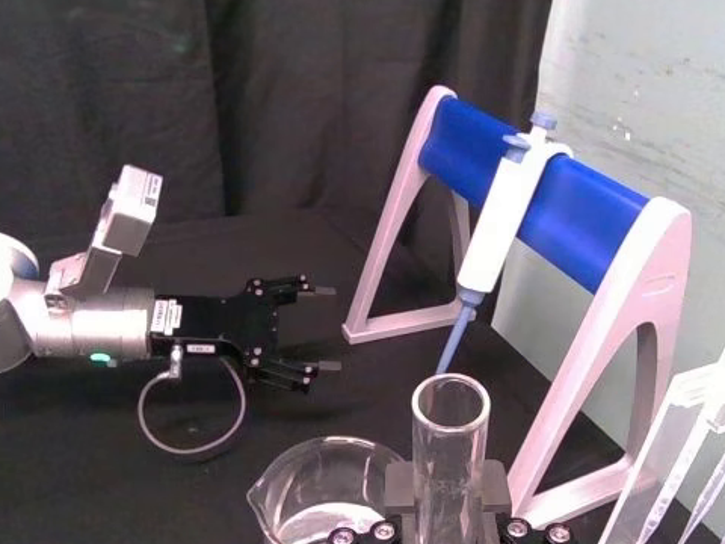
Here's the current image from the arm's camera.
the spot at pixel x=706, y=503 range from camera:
35 centimetres.
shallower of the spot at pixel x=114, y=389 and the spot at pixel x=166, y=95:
The spot at pixel x=114, y=389.
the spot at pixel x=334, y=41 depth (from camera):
83 centimetres.
